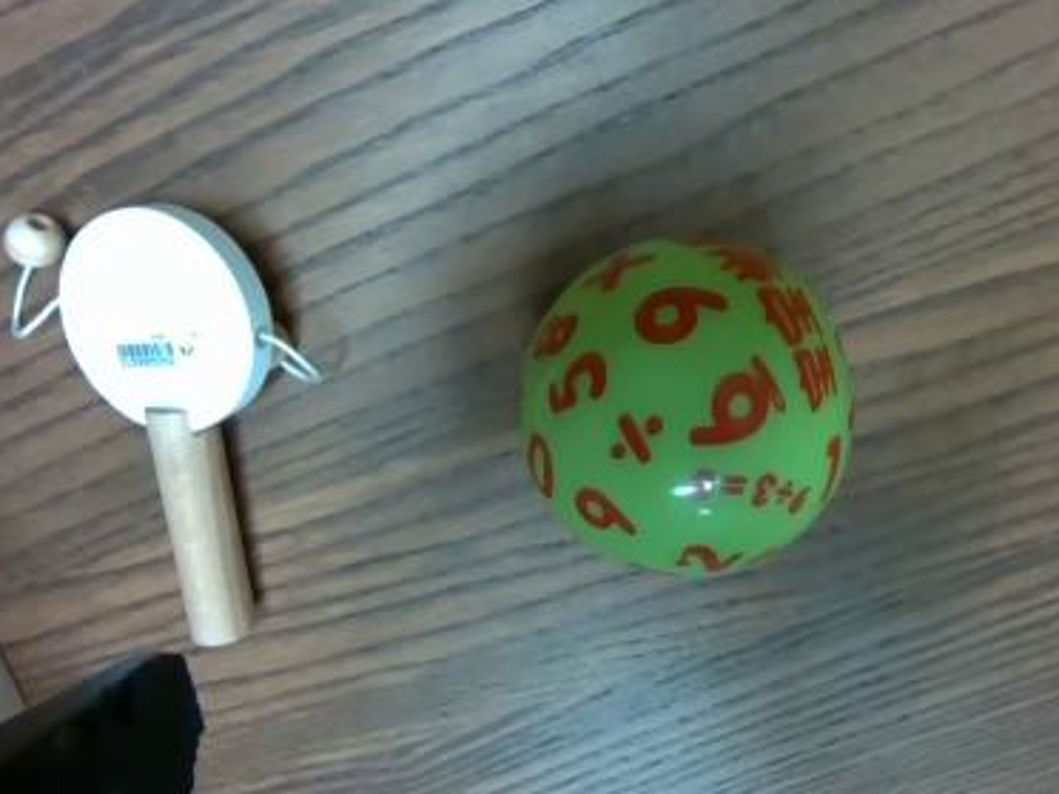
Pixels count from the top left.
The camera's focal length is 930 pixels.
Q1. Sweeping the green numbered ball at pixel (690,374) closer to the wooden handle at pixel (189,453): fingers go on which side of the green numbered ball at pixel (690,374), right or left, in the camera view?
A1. Right

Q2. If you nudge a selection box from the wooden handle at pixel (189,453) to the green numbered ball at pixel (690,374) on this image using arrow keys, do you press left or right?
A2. Right

